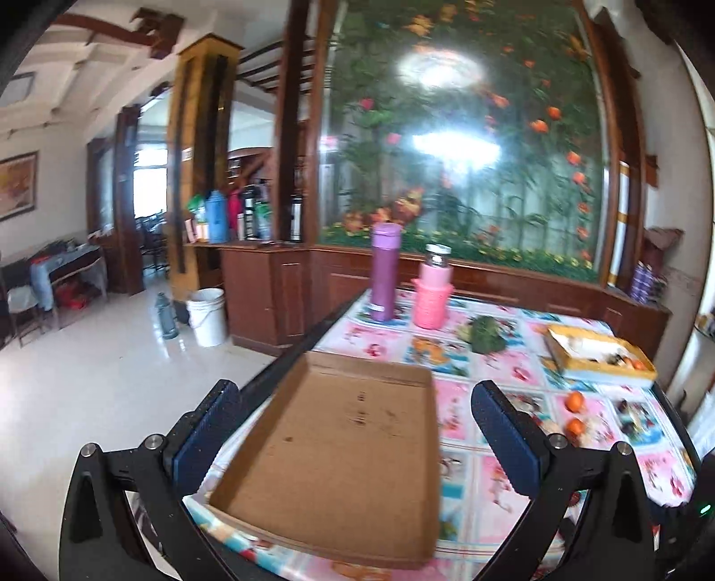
### Is the surface at (x=141, y=183) in front of the surface at (x=195, y=164), as seen from the camera? Answer yes or no.
No.

### how far away is the surface at (x=166, y=364) from the camera in this shot
156 cm.

### Let me know the depth of the surface at (x=391, y=230).
58 cm.

